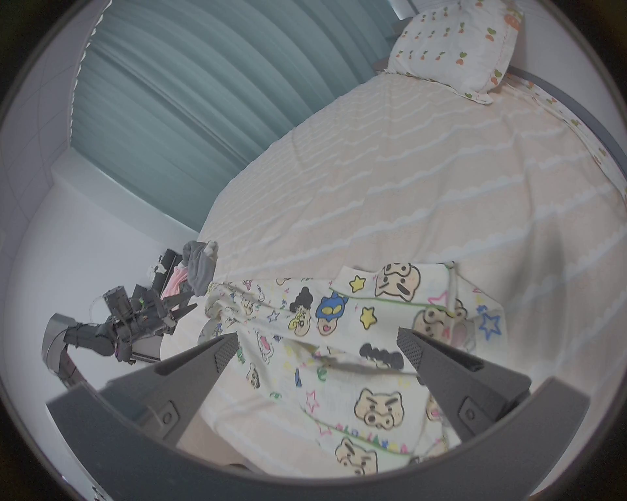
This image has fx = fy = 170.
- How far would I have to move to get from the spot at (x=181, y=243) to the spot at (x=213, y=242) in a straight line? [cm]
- ~207.5 centimetres
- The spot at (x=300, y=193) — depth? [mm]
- ~447 millimetres
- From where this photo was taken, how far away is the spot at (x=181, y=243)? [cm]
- ~215.6 centimetres
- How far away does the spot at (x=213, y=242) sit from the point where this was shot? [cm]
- ~73.3 centimetres
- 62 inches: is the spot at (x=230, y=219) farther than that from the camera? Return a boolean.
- false
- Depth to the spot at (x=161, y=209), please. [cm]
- ~189.0 centimetres
